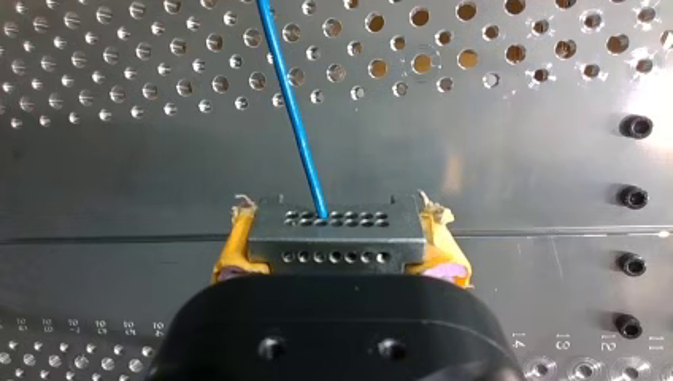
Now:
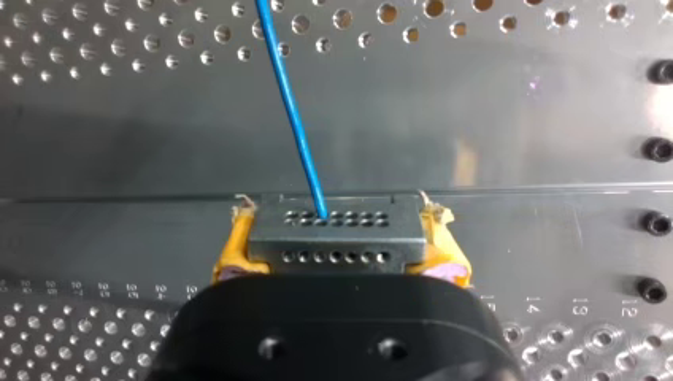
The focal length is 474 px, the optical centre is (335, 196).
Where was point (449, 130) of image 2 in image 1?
[438, 177]
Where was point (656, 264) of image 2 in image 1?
[632, 302]
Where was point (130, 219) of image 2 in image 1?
[128, 259]
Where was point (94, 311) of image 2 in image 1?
[91, 348]
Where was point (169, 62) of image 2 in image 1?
[167, 110]
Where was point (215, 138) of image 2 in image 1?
[212, 182]
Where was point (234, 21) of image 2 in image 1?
[231, 72]
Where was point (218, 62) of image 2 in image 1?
[216, 111]
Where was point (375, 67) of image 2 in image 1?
[367, 117]
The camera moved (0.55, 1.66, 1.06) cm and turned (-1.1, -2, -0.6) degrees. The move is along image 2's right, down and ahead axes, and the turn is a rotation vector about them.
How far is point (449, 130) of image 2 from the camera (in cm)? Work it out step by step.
In image 1: (438, 177)
Lens distortion: small
With the camera's turn undone = (438, 177) rotated by (1.1, 2, 0.6) degrees = (456, 169)
Shift in y = 169 - 130 = 39 px
Pixels from centre = 169 - 196 = -27 px
Depth = (focal length * move down - pixels from centre * move ahead) / shift = (474 * 1.66 - (-27) * 1.06) / 39 = (786.84 - (-28.62)) / 39 = 815.46 / 39 = 20.9 cm
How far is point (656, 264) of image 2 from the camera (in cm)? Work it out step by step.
In image 1: (632, 302)
Lens distortion: small
With the camera's turn undone = (632, 302) rotated by (1.1, 2, 0.6) degrees = (653, 298)
Shift in y = 298 - 264 = 34 px
Pixels from centre = 298 - 196 = 102 px
Depth = (focal length * move down - pixels from centre * move ahead) / shift = (474 * 1.66 - 102 * 1.06) / 34 = (786.84 - 108.12) / 34 = 678.72 / 34 = 20.0 cm
